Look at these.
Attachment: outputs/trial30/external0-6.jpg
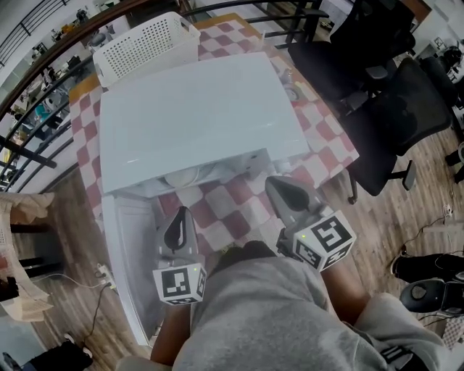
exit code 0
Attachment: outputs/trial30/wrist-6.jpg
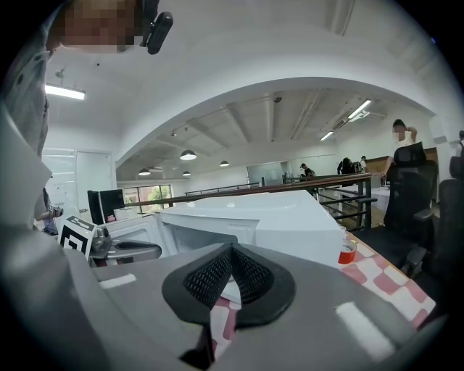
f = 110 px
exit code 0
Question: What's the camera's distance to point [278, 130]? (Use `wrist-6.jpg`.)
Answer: 4.58 m

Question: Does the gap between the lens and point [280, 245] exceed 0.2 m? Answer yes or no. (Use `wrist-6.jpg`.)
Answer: no

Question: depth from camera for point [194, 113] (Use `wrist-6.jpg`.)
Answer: 1.32 m

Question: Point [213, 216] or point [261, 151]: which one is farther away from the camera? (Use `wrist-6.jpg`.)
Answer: point [261, 151]

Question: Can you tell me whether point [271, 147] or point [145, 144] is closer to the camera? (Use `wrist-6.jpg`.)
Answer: point [145, 144]

